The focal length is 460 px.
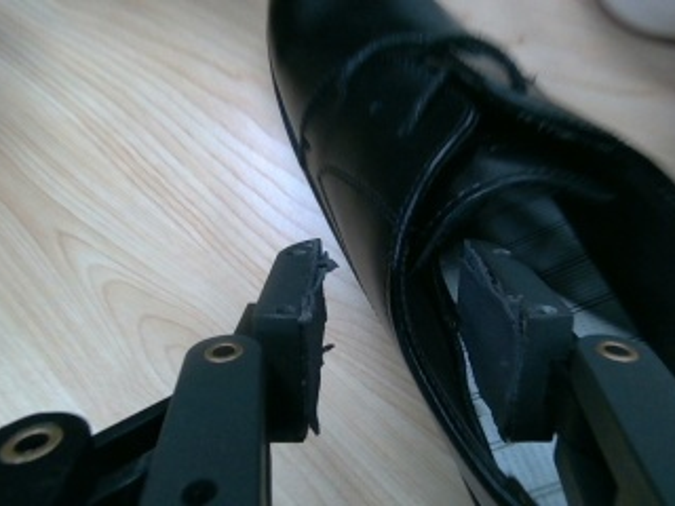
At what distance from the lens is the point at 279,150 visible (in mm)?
237

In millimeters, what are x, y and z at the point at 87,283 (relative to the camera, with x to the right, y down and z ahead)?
(-126, 16, 236)

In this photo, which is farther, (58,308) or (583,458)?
(58,308)

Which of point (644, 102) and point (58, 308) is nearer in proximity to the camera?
point (644, 102)

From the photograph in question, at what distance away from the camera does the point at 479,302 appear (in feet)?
0.286

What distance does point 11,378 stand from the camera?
227 mm

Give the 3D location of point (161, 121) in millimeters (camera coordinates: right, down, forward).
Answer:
(-100, -75, 264)

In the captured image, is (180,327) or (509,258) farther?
(180,327)

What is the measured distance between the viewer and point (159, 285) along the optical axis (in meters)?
0.226

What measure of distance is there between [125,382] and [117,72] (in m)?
0.190

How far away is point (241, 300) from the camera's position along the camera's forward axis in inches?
8.36

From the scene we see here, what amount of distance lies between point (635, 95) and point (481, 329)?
0.592ft

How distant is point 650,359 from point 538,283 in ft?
0.066

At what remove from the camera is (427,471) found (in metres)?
0.170

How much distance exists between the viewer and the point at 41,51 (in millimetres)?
311

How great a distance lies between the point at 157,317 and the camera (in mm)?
220
